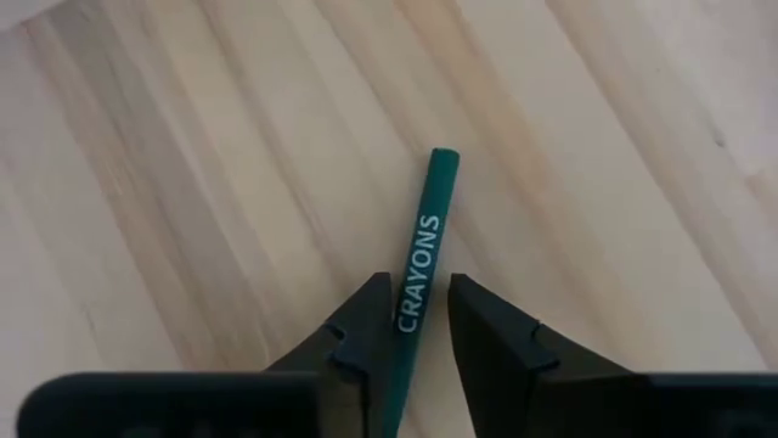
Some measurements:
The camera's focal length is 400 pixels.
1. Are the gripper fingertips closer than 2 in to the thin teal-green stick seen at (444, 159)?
yes
